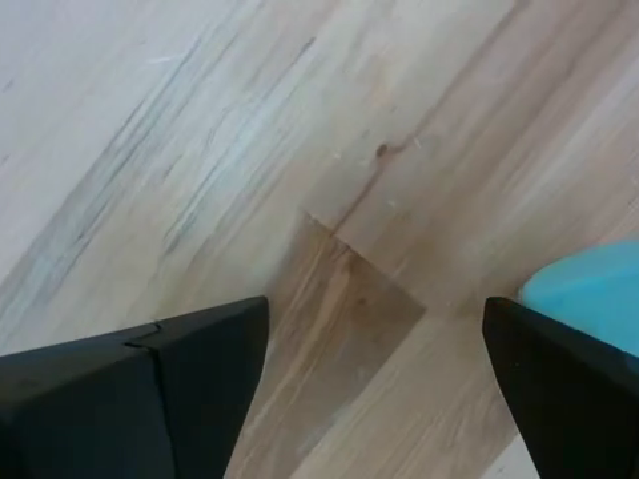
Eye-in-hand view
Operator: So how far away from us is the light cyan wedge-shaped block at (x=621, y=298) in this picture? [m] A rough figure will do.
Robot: Around 0.10m.
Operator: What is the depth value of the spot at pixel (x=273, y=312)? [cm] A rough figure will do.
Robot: Looks like 11cm.
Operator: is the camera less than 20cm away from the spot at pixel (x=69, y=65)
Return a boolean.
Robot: true
